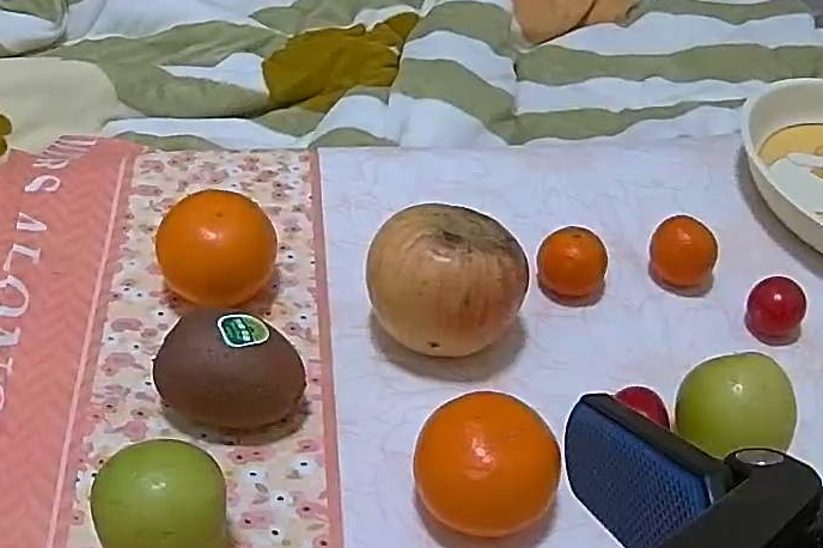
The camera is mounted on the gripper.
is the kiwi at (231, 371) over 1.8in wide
yes
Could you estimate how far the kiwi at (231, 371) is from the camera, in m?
0.359m
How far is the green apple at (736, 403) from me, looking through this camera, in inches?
12.6in
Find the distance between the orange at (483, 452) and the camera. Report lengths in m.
0.317m
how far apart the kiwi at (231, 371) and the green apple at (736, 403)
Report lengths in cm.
20.7cm
